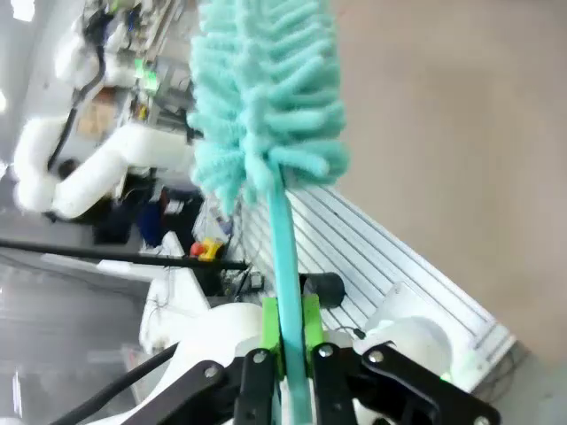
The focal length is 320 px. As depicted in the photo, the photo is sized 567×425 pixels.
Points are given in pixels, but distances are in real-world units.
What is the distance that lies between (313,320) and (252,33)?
11.9 centimetres

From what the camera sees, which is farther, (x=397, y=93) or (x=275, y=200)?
(x=397, y=93)

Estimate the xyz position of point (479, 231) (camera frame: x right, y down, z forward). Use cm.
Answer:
(23.1, 1.0, 32.1)

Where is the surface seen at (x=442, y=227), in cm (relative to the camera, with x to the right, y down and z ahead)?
(20.4, 0.6, 36.6)

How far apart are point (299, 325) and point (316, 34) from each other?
0.387 feet

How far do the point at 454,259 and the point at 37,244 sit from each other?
651 mm

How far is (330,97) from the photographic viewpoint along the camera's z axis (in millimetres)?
122

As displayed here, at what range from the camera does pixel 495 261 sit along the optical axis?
11.71 inches

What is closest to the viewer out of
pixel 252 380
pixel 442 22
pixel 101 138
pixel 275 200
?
pixel 252 380

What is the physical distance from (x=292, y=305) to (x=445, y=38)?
18.14 inches

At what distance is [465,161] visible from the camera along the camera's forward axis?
34.5 centimetres

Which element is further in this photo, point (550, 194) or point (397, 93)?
point (397, 93)

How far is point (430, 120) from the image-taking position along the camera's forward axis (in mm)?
397

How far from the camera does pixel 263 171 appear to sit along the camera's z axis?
11.7 cm

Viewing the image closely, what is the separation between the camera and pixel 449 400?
71mm

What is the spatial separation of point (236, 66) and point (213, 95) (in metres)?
0.016

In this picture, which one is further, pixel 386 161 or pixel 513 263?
pixel 386 161

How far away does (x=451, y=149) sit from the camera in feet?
1.198

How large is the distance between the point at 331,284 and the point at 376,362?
1.593 ft

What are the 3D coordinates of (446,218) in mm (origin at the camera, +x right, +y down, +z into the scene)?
(209, -5, 363)

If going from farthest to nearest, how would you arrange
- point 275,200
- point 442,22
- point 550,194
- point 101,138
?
point 101,138, point 442,22, point 550,194, point 275,200

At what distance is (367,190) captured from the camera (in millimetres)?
493

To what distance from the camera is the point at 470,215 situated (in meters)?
0.333
